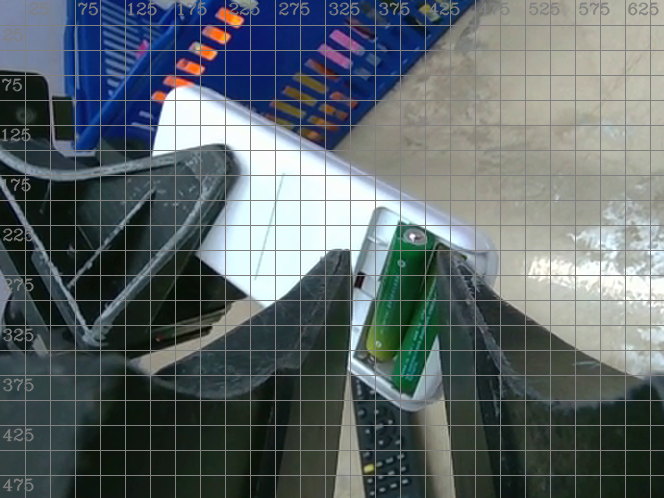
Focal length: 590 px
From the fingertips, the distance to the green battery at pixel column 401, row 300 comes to 0.011 metres.
